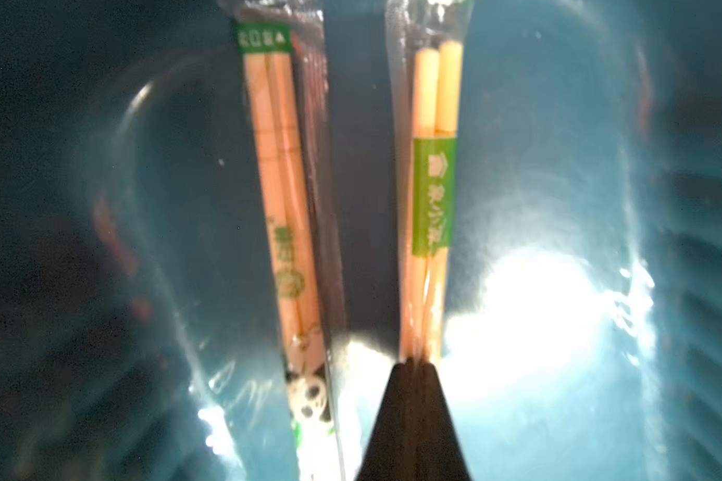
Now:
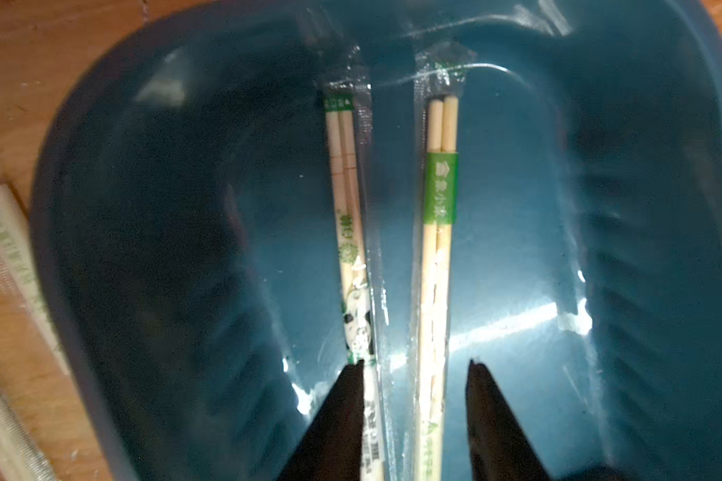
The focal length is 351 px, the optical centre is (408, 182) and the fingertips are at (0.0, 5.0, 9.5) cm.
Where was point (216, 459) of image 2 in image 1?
out of view
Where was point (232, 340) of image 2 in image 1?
[122, 404]
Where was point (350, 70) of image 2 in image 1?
out of view
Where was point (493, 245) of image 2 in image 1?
[519, 271]
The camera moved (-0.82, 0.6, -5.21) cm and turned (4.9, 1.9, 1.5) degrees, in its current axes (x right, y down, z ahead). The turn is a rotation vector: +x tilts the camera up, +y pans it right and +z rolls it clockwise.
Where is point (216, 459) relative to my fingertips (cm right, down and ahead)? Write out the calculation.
Match in image 1: out of view, so can't triangulate
Estimated depth ≈ 10.7 cm
Right of the camera ≈ -5.9 cm
Down from the camera ≈ 8.0 cm
Offset = (right, down, depth) - fingertips = (-5.9, 8.0, 10.7) - (0.0, 5.0, 9.5) = (-5.9, 3.0, 1.2) cm
Would the fingertips close on that exact spot? no
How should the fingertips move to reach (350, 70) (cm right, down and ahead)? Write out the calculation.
Match in image 1: out of view, so can't triangulate
Estimated depth ≈ 12.7 cm
Right of the camera ≈ -2.1 cm
Down from the camera ≈ -3.8 cm
Offset = (right, down, depth) - fingertips = (-2.1, -3.8, 12.7) - (0.0, 5.0, 9.5) = (-2.1, -8.8, 3.2) cm
Would the fingertips close on that exact spot? no
